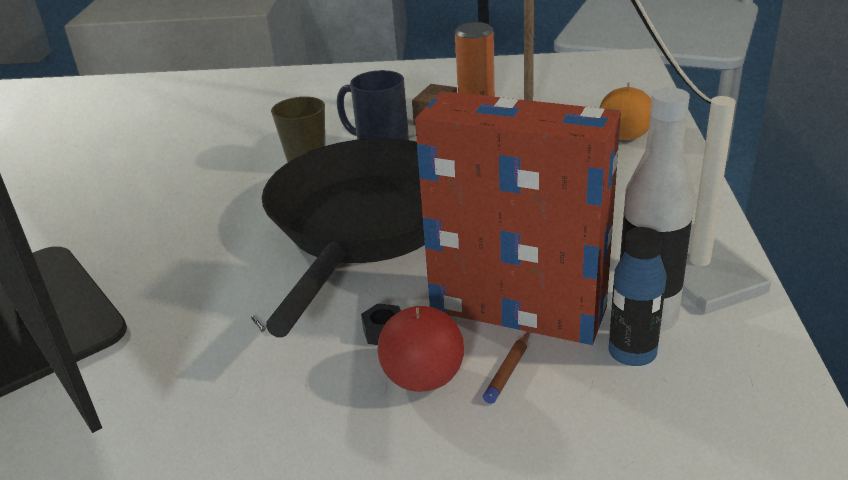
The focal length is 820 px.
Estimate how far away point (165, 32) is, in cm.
244.9
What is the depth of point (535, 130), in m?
0.679
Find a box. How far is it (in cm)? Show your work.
Location: (518, 211)
Endpoints: (502, 325), (519, 99)
Apparent span = √((519 − 502)² + (325 − 99)²) = 227 px
Actual span ≈ 22.0 cm
Depth = focal length × actual span ÷ apparent span = 820 × 22.0 ÷ 227 = 79.5 cm
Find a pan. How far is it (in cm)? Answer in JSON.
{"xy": [344, 208], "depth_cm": 100.5}
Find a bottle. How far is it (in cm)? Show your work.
Location: (664, 193)
Endpoints: (624, 204), (692, 213)
Apparent span = √((692 − 624)² + (213 − 204)²) = 69 px
Actual span ≈ 5.8 cm
Depth = focal length × actual span ÷ apparent span = 820 × 5.8 ÷ 69 = 68.9 cm
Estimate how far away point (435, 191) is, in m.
0.749
